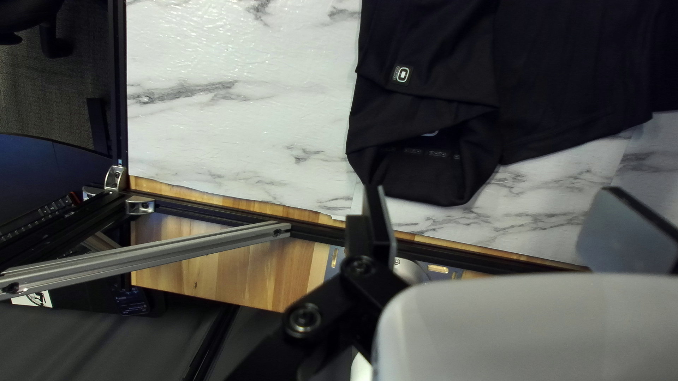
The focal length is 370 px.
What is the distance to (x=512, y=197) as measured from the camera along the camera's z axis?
0.472m

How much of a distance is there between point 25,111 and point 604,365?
6.169ft

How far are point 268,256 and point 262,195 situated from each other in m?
0.096

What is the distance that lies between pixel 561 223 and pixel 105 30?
150.6cm

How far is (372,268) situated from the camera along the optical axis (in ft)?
0.342

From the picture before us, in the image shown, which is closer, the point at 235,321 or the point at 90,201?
the point at 90,201

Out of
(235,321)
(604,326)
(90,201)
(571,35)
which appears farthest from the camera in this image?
(235,321)

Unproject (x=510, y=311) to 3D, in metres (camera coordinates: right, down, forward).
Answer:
(0.035, 0.023, 0.072)

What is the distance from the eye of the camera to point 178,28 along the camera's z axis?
1.442ft

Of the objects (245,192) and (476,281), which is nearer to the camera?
(476,281)

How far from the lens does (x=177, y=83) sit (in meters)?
0.461

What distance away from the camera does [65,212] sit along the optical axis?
1.389 ft

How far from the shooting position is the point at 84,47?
4.413ft

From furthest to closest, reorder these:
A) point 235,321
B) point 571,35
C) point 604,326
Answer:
point 235,321
point 571,35
point 604,326

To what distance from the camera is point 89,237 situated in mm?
420

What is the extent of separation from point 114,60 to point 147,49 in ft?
0.168

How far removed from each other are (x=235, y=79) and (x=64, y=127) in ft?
4.463

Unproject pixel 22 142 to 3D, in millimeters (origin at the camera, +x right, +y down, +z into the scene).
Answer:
(-588, -96, 716)

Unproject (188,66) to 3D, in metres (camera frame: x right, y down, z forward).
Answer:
(-0.171, -0.154, 0.453)

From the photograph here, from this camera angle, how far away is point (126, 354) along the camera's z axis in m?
0.832

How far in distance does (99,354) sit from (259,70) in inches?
29.83

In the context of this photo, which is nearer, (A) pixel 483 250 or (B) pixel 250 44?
(B) pixel 250 44

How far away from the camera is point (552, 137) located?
0.440m
